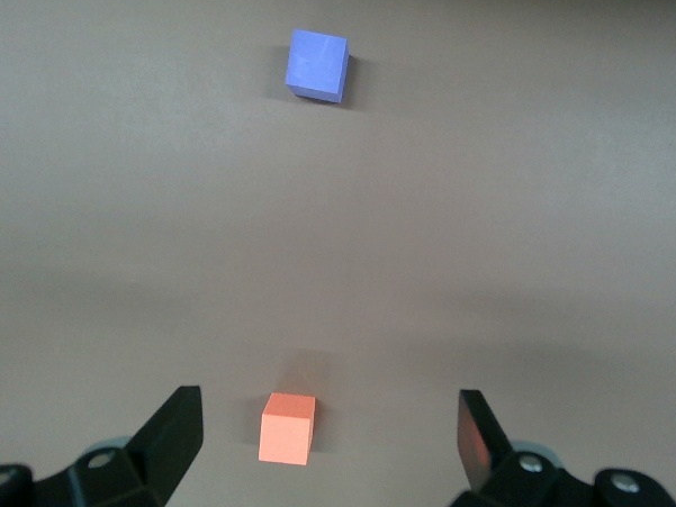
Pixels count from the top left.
With y pointing up, when moving the mouse from the orange block at <288, 416> to the small sky-blue matte foam cube at <318, 57>, is the vertical offset positive or negative? -> Positive.
If the picture loses rows of pixels from its top, does the small sky-blue matte foam cube at <318, 57> outlast the orange block at <288, 416>? -> No.
